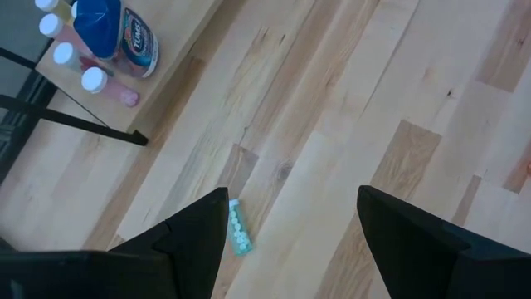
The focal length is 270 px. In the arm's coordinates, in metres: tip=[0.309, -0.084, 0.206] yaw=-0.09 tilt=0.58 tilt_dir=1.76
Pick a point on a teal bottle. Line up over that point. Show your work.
Teal bottle: at (238, 228)
Where the gripper would land: (310, 206)
Offset right in the picture ≈ -0.086 m
Offset up in the picture ≈ -0.026 m
Picture right, in the arm's axes = (cos(yaw), sin(yaw)) = (cos(-0.09), sin(-0.09)) = (0.996, -0.090)
Picture up, in the arm's axes = (-sin(yaw), cos(yaw)) = (0.090, 0.996)
Move = offset right · picture right + offset up · picture up = -0.086 · (0.996, -0.090) + (-0.026) · (0.090, 0.996) = (-0.088, -0.018) m
New position = tip + move = (0.309, -0.084) + (-0.088, -0.018) = (0.221, -0.102) m
Distance to move = √((-0.088)² + (-0.018)²) = 0.090 m
Lined up before moving (within 0.02 m)? 0.090 ≥ 0.02, so no
